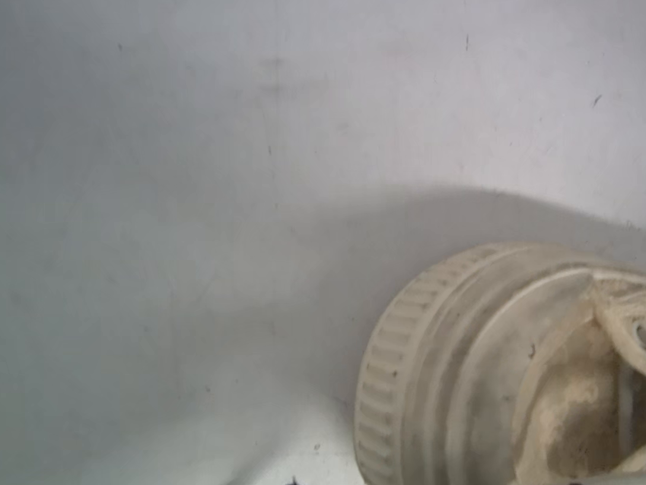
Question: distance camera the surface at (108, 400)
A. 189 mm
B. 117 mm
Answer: B

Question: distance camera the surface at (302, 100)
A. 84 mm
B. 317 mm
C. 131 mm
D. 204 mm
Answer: C

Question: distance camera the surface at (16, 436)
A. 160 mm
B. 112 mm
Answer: B

